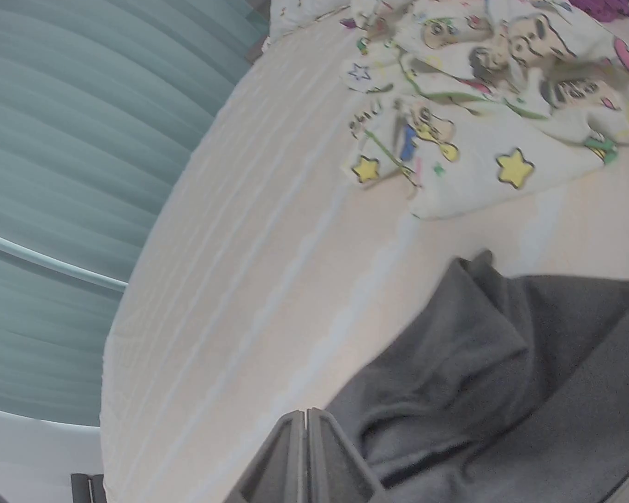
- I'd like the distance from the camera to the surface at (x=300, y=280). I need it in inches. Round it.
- roughly 8 inches
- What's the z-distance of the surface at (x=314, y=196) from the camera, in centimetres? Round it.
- roughly 24 centimetres
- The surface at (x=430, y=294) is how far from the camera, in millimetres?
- roughly 135 millimetres
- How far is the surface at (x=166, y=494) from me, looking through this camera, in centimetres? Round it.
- roughly 20 centimetres
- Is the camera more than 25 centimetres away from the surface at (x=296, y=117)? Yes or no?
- yes
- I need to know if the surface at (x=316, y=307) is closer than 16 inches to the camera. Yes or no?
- yes
